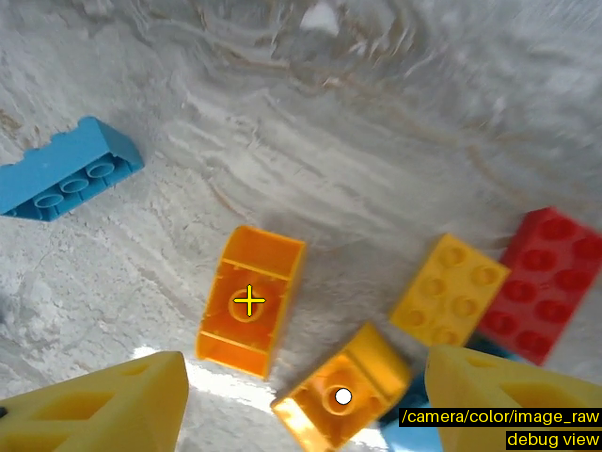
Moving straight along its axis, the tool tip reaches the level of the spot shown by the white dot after 4.5 cm.
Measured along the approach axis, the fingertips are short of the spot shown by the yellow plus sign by 5.6 cm.
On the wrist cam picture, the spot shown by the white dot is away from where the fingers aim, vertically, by 6.6 cm down.
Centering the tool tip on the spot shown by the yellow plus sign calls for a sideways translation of 2.3 cm left.
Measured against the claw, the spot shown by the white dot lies right.
